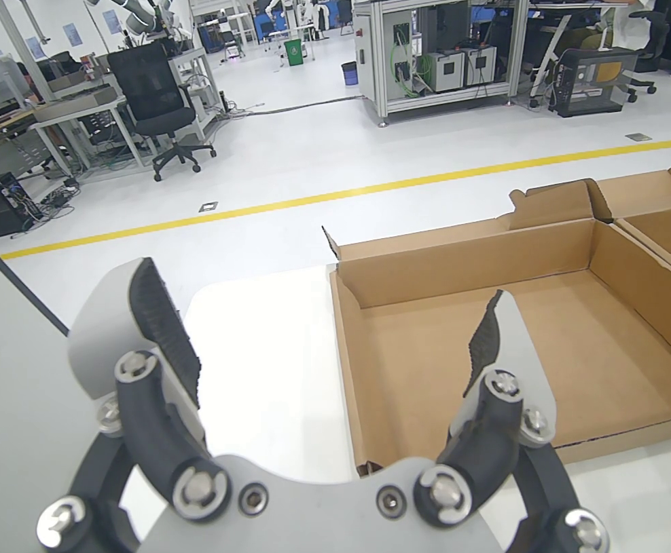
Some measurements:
Say the depth of point (25, 465). (in inches) Digits only. 16
camera to point (632, 345) distance pls
(in inches) Digits only. 12
Distance of point (325, 195) from the lens? (in inches) Digits only. 85
